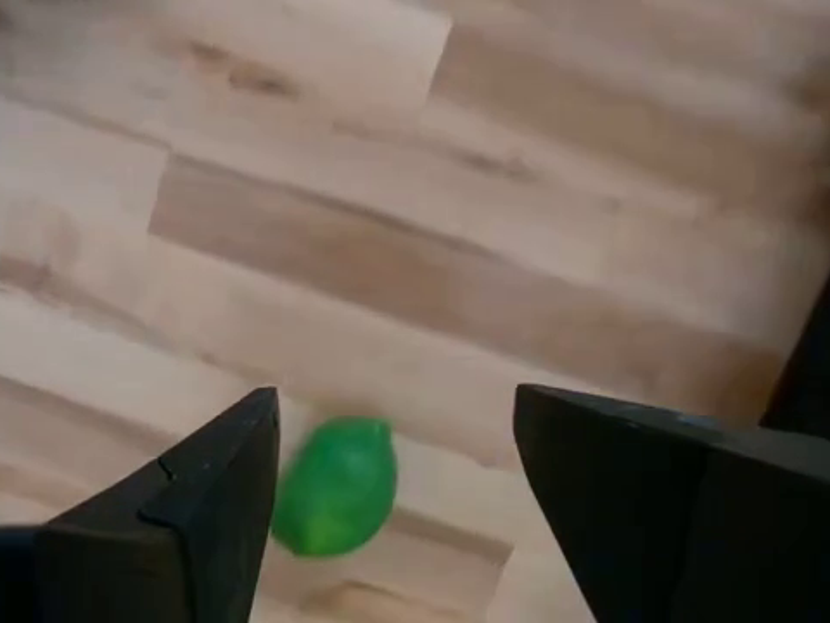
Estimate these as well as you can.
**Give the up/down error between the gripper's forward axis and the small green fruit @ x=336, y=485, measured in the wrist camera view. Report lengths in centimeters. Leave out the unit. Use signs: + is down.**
+8.7

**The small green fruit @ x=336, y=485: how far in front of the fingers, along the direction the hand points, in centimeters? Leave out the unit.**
9.0

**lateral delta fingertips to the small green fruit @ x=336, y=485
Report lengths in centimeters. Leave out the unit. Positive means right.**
-1.6

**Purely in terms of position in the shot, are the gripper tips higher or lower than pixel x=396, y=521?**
higher

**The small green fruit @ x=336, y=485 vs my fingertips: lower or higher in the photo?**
lower

